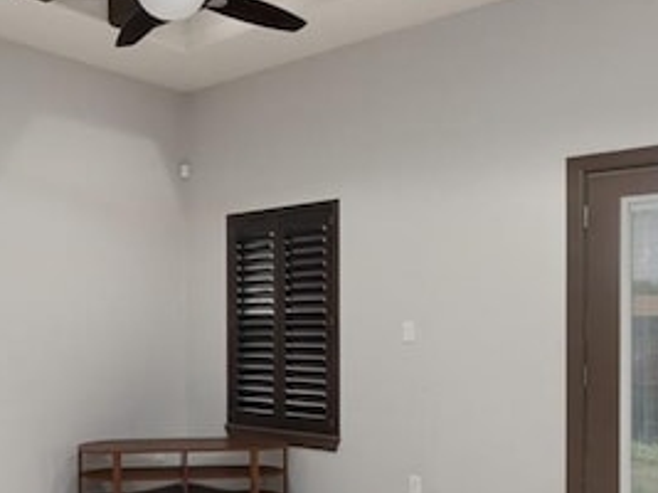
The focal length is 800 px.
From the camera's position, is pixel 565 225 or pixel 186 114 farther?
pixel 186 114

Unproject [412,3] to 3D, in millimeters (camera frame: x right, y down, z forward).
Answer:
(418, -1306, 4670)

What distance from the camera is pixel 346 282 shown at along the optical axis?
5213mm

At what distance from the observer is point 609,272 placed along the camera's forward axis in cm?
430

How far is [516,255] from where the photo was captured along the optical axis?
4.58 m

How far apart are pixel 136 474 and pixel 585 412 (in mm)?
2645

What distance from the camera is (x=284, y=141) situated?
5.58 metres

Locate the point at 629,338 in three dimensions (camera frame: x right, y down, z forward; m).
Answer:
(1.45, 0.48, 4.24)

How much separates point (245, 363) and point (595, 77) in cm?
282

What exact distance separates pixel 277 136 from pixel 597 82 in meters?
2.06

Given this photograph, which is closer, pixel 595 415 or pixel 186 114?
pixel 595 415

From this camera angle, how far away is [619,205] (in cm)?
431

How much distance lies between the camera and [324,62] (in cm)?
543

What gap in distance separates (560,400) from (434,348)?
76 cm

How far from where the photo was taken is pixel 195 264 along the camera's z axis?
601 centimetres

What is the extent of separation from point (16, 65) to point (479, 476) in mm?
3725

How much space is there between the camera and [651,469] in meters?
4.14

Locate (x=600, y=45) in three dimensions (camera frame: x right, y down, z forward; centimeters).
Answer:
(131, -98, 445)

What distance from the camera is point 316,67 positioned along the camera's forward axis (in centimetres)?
545

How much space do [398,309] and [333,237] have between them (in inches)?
26.0
